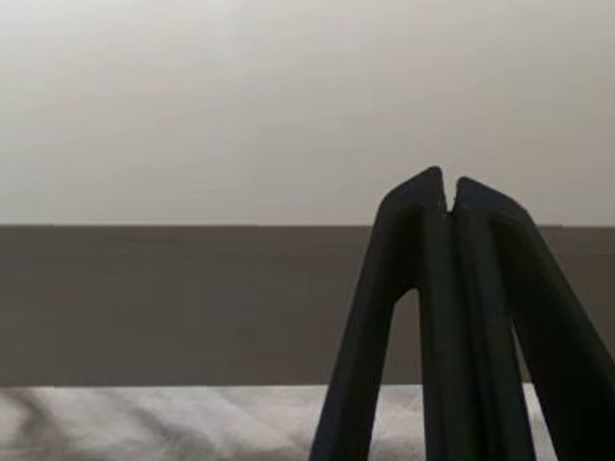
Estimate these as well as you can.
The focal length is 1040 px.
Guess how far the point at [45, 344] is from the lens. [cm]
Somewhere near 43.9 centimetres.

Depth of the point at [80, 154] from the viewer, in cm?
Around 42.5 centimetres.

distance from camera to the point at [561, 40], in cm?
I'd estimate 49.0 centimetres.

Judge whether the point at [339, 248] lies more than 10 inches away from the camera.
Yes

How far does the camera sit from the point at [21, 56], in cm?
Its depth is about 48.2 centimetres.

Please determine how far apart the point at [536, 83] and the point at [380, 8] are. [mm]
~94 millimetres

